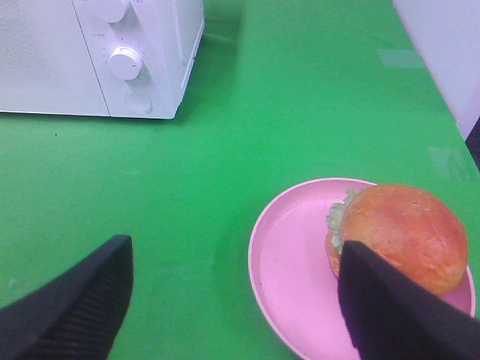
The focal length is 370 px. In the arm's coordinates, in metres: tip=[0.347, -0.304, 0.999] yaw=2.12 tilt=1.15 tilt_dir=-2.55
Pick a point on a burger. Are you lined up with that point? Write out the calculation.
Burger: pixel (397, 237)
Going straight down, the gripper lands: below the image
Offset right in the image: about 0.116 m
Offset up in the image: about 0.106 m
Image right, in the arm's axes = (cos(yaw), sin(yaw)) = (cos(2.12), sin(2.12)) = (-0.522, 0.853)
Image up, in the arm's axes = (-sin(yaw), cos(yaw)) = (-0.853, -0.522)
Move = offset right * image right + offset up * image up = 0.116 * (-0.522, 0.853) + 0.106 * (-0.853, -0.522) = (-0.151, 0.044) m
Goal = tip + move = (0.347, -0.304) + (-0.151, 0.044) = (0.196, -0.260) m
Distance to move = sqrt((-0.151)^2 + 0.044^2) = 0.157 m
Lined up (within 0.02 m)? 0.157 >= 0.02, so no
